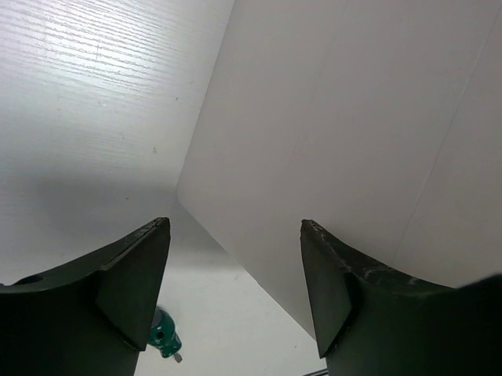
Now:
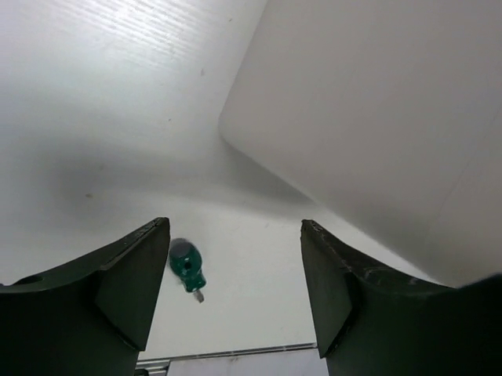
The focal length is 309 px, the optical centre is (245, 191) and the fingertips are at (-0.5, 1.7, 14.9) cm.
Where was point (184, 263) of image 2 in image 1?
[157, 333]
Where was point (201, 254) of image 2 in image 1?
[173, 319]
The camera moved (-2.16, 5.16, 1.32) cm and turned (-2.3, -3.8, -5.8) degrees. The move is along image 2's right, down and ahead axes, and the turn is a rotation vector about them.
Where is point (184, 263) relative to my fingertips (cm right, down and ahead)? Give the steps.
Same point in image 1: (157, 333)
Lens distortion: small
With the camera's turn undone = (157, 333) rotated by (2.3, 3.8, 5.8) degrees = (167, 308)
Parallax in y = 308 - 263 = 45 px
Pixels from centre = 308 - 191 = 117 px
Depth = (focal length * move down - pixels from centre * move ahead) / parallax = (309 * 5.16 - 117 * 1.32) / 45 = (1594.44 - 154.44) / 45 = 1440 / 45 = 32.0 cm
Right of the camera = (x - centre x) * depth / focal length = (184 - 245) * 32.0 / 309 = -6.3 cm
Down from the camera = (y - centre y) * depth / focal length = (263 - 191) * 32.0 / 309 = 7.5 cm
From the fingertips = (right, down, depth) - fingertips = (-6.3, 7.5, 32.0) - (-0.5, 1.7, 14.9) = (-5.8, 5.8, 17.1) cm
If I closed now, would that point be between the fingertips? no
